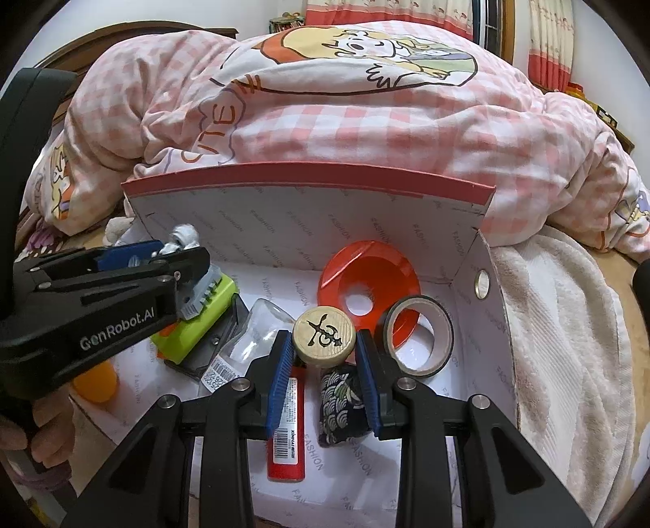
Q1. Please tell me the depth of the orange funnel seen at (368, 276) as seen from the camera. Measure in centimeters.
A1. Estimated at 15.4 centimeters.

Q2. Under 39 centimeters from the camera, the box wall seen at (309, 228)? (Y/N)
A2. Y.

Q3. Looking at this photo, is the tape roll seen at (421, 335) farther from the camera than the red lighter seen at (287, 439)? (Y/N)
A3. Y.

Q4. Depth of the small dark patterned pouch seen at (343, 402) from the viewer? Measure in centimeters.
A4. The small dark patterned pouch seen at (343, 402) sits about 9.9 centimeters away.

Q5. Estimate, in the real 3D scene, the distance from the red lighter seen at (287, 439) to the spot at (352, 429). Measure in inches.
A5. 1.5 inches

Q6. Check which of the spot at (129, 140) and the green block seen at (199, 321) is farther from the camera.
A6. The spot at (129, 140) sits farther back.

